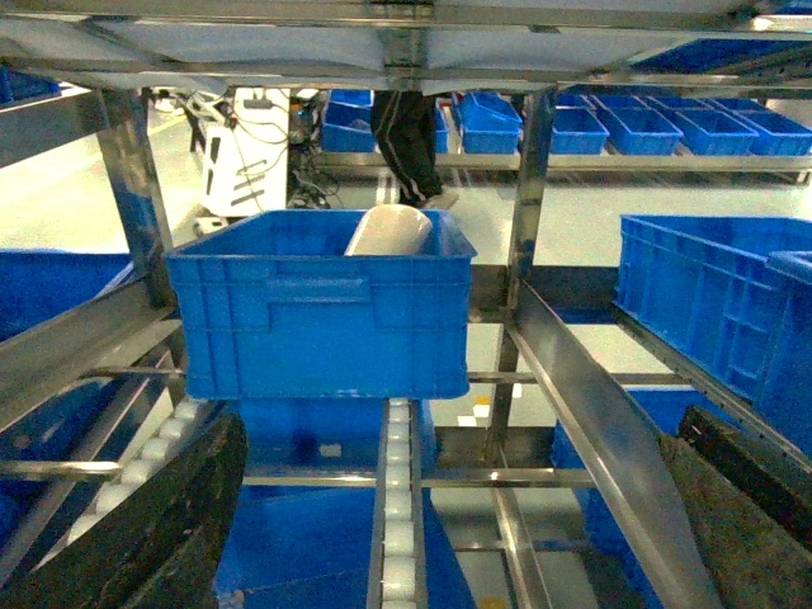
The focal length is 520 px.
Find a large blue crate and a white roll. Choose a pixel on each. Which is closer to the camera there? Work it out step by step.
Large blue crate: at (698, 284), depth ~ 66.3 cm
White roll: at (393, 229), depth ~ 80.9 cm
Comparison: 66.3 < 80.9
Answer: large blue crate
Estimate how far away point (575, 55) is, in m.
0.509
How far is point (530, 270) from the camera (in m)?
0.931
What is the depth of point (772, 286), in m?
0.519
